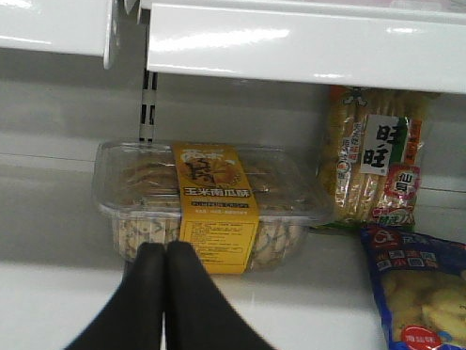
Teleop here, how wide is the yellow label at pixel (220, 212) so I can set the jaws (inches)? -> About 2.9in.
